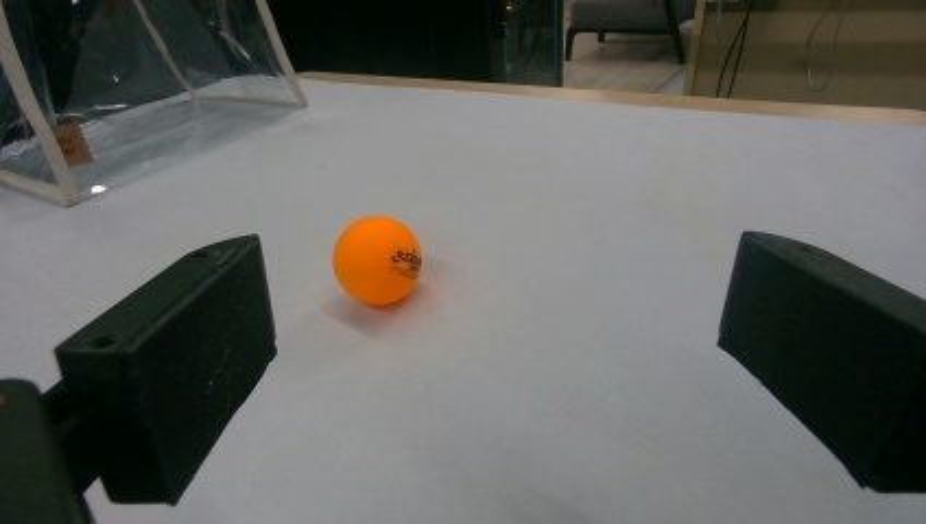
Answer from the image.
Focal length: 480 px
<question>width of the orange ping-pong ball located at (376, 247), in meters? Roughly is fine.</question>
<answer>about 0.04 m</answer>
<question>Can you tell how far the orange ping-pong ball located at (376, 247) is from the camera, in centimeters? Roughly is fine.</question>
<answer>about 20 cm</answer>
